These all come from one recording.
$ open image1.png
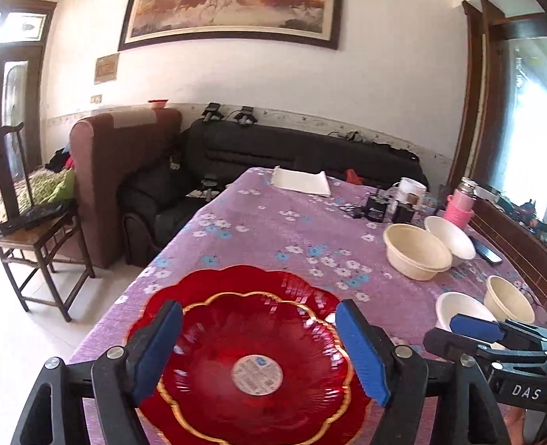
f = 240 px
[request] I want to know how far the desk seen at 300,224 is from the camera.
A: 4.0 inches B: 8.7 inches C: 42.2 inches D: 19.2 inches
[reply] D
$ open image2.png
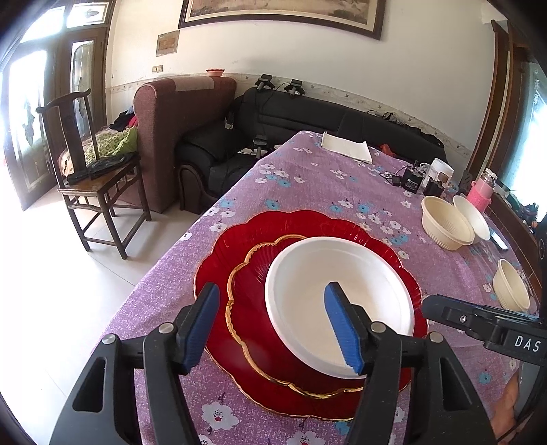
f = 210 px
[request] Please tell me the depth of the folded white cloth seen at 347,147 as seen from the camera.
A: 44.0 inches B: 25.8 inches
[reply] B
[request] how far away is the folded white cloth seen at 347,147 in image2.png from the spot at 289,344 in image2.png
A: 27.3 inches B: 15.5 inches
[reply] A
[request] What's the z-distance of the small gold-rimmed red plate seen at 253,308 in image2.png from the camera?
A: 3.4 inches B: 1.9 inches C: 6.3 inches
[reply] C
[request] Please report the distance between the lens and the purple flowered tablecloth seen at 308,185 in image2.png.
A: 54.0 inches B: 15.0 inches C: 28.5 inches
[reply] B
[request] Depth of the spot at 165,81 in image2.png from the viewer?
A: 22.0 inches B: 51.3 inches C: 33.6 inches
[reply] C
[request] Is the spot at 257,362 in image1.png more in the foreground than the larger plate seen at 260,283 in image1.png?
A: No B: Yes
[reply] B
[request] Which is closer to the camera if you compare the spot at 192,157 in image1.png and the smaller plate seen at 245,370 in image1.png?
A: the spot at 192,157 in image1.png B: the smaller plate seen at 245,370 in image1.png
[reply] B
